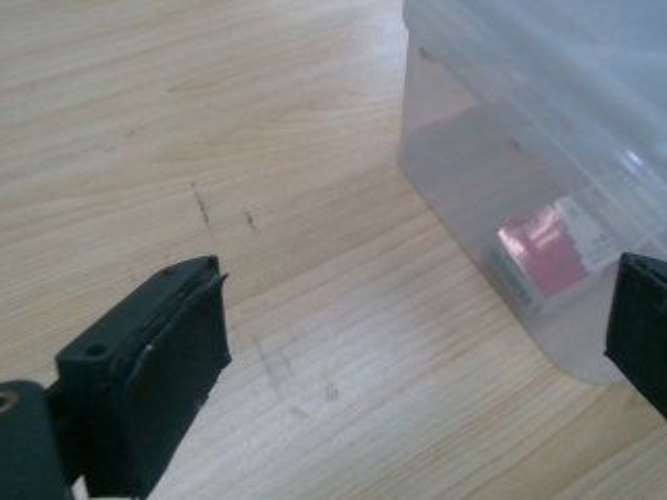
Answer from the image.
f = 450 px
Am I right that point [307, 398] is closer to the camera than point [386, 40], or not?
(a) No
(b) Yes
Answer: (b)
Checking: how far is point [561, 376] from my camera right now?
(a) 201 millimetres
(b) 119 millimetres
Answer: (a)
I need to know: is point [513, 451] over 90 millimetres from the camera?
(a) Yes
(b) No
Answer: (a)
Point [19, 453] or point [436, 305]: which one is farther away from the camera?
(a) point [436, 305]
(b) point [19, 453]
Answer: (a)
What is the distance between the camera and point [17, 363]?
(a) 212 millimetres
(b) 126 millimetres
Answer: (a)
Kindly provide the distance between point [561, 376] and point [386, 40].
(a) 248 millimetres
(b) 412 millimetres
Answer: (a)
